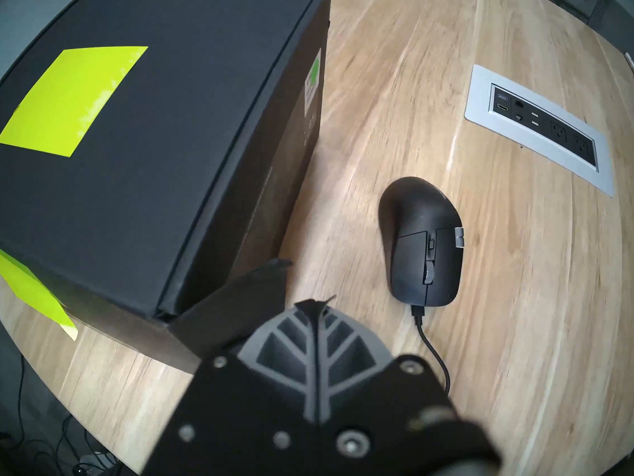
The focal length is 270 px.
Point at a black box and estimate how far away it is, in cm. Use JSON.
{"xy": [171, 199], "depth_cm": 10.0}
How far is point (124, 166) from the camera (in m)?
0.104
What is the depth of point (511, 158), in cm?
29.8
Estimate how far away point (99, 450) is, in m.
0.735
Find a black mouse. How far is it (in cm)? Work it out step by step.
Pixel: (421, 226)
Opposite edges: (413, 176), (433, 306)
Apparent size = √((433 - 413)² + (306 - 176)²) = 132 px
True size ≈ 11.9 cm
Depth = focal length × true size / apparent size = 270 × 11.9 / 132 = 24.3 cm
